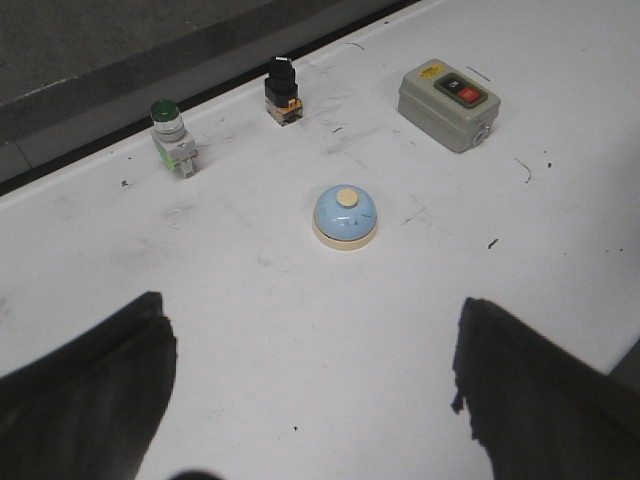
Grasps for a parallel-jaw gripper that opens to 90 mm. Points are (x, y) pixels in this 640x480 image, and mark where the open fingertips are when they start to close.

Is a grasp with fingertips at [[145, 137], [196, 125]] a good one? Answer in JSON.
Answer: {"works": true}

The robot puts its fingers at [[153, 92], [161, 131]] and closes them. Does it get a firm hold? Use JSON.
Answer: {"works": false, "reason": "finger_hits_object"}

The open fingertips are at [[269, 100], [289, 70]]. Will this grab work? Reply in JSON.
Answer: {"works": true}

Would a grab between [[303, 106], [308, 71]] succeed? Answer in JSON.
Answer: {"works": false, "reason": "slips"}

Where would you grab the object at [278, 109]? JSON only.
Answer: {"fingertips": [[258, 96], [305, 73]]}

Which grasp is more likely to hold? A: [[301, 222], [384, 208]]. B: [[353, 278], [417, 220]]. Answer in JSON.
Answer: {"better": "A", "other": "misses"}

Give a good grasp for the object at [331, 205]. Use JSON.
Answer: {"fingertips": [[303, 215], [386, 223]]}

